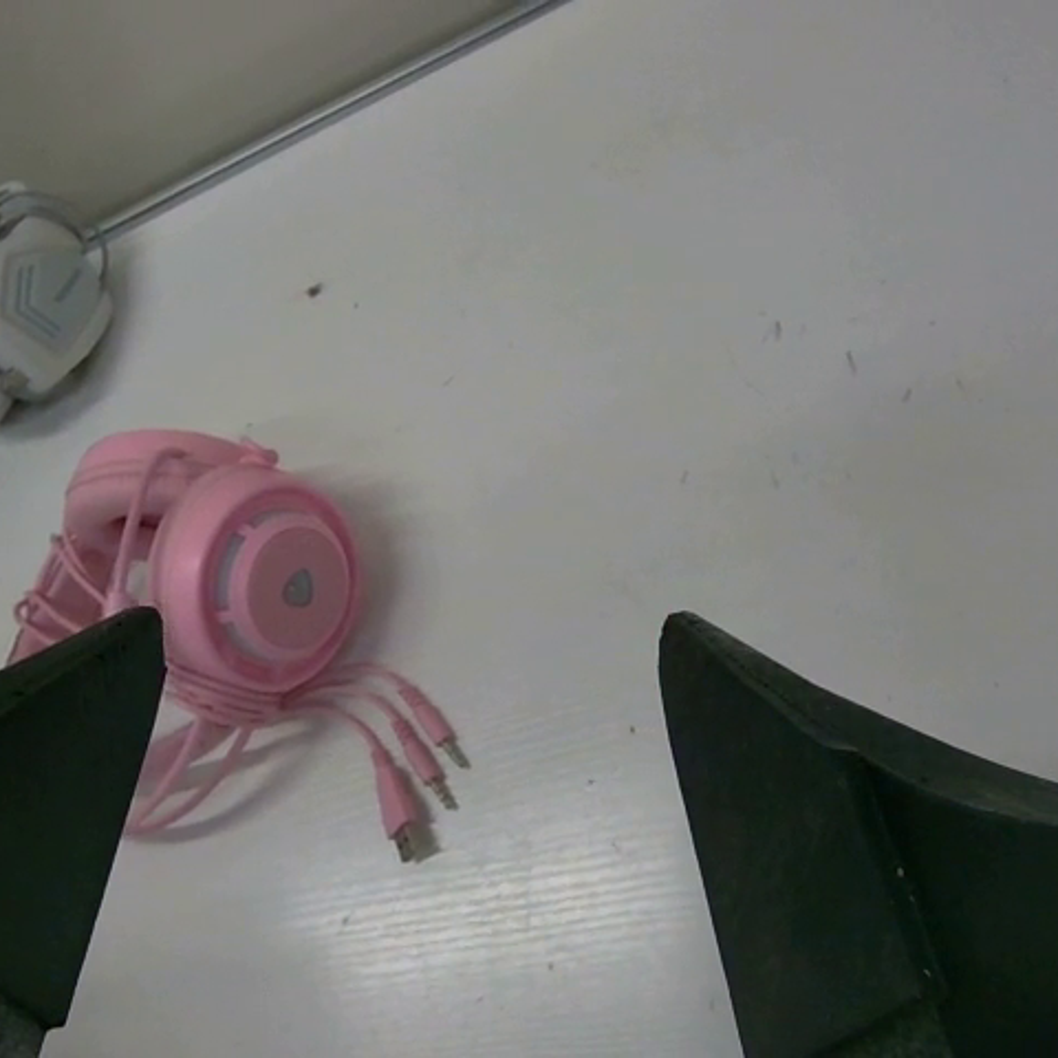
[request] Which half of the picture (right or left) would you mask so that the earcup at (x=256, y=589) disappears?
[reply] Left
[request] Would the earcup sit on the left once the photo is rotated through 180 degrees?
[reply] No
